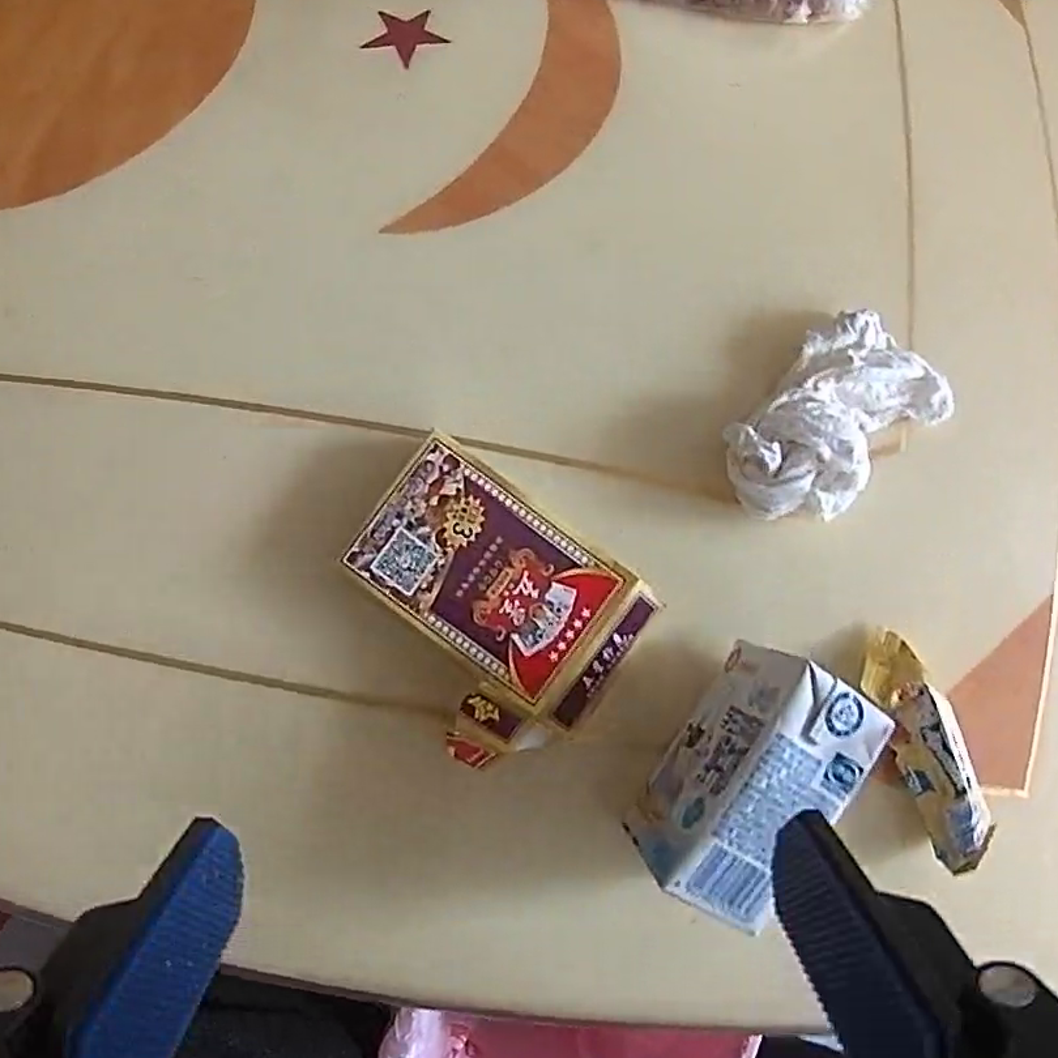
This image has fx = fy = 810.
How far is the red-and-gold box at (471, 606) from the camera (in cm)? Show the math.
Actual size ≈ 9.8 cm
Edge pixels: (362, 526), (596, 699)
Size in the image = √((596 - 362)² + (699 - 526)²) = 291 px
Depth = focal length · actual size / size in the image = 810 · 9.8 / 291 = 27.3 cm
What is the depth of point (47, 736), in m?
0.27
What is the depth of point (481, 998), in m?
0.29
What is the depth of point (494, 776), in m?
0.29
